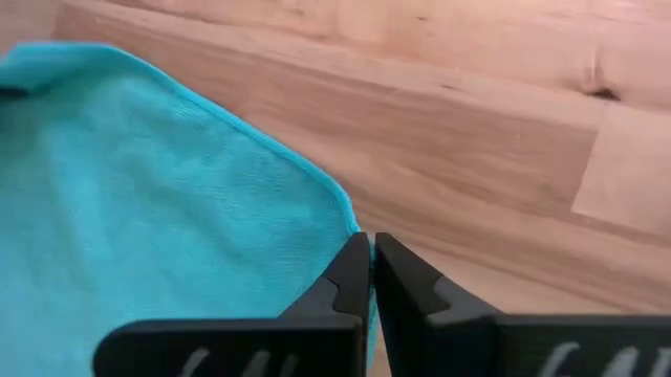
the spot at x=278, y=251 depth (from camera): 16.7 centimetres
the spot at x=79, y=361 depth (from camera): 19.2 centimetres
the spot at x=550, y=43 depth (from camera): 14.0 centimetres
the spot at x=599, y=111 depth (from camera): 13.6 centimetres
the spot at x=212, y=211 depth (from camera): 17.4 centimetres
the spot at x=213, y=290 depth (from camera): 17.3 centimetres
